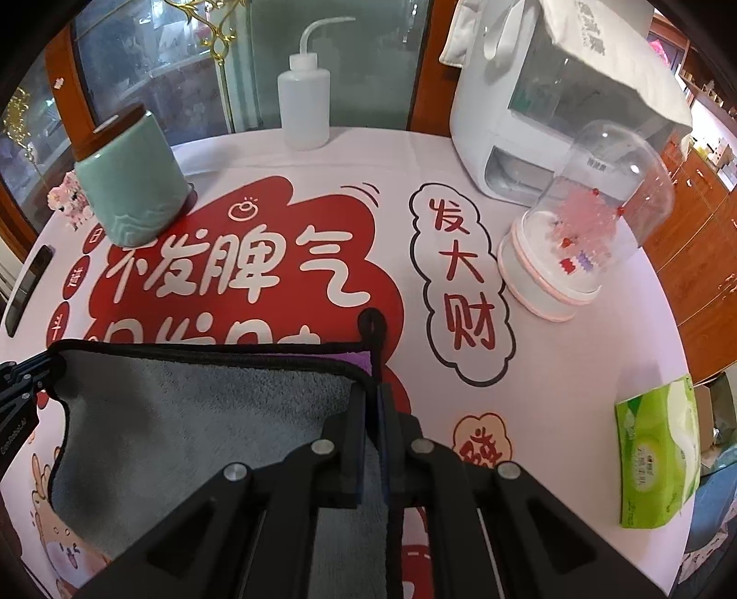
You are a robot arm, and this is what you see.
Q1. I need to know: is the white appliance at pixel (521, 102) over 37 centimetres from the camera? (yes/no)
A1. No.

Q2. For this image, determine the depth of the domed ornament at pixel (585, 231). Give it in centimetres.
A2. About 16.9 centimetres.

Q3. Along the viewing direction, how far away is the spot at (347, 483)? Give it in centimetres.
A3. About 7.0 centimetres.

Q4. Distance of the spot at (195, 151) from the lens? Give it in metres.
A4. About 0.310 metres.

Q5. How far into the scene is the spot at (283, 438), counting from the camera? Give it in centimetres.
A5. About 16.1 centimetres.

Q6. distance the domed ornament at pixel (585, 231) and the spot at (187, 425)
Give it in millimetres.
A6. About 338 millimetres.

